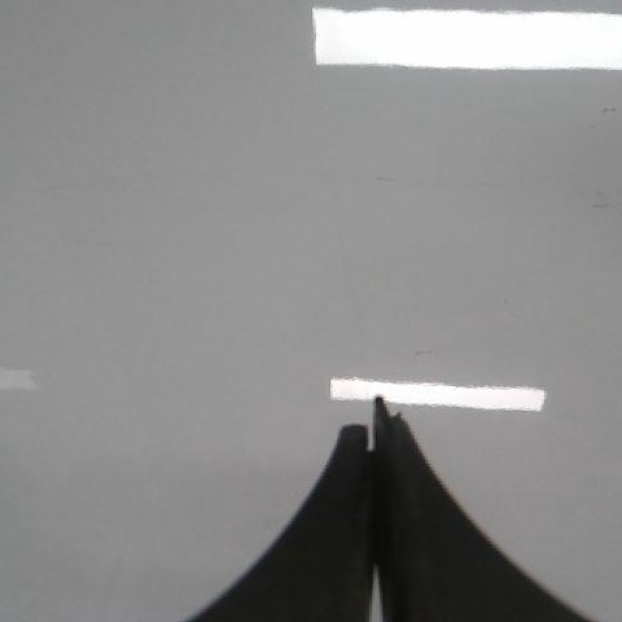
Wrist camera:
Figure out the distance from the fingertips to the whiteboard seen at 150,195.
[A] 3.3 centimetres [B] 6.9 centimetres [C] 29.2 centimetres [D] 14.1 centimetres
C
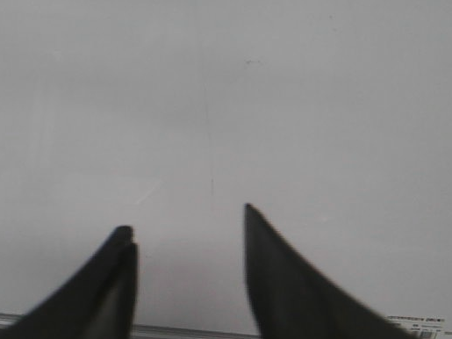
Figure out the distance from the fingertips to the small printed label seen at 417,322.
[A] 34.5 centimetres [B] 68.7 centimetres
A
